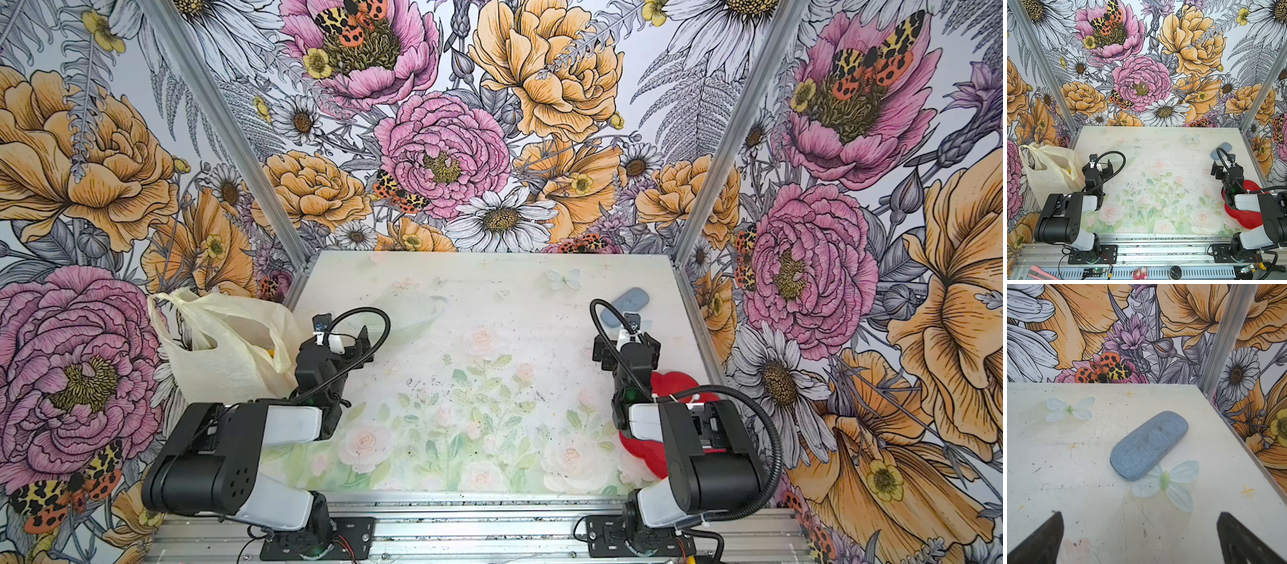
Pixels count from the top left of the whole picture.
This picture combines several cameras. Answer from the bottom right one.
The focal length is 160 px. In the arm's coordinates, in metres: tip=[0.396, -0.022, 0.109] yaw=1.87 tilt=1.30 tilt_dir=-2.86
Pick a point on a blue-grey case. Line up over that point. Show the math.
Blue-grey case: at (1149, 447)
Spot straight below the gripper: (1133, 562)
Offset right in the image ≈ 0.019 m
Offset up in the image ≈ 0.121 m
Image right, in the arm's axes = (cos(yaw), sin(yaw)) = (cos(1.87), sin(1.87)) = (-0.295, 0.956)
Image up, in the arm's axes = (-sin(yaw), cos(yaw)) = (-0.956, -0.295)
Move = offset right × image right + offset up × image up = 0.019 × (-0.295, 0.956) + 0.121 × (-0.956, -0.295) = (-0.121, -0.018) m
Goal = tip + move = (0.396, -0.022) + (-0.121, -0.018) = (0.275, -0.040) m
Length of the move = √((-0.121)² + (-0.018)²) = 0.122 m
Already lined up (within 0.02 m)? 0.122 ≥ 0.02, so no
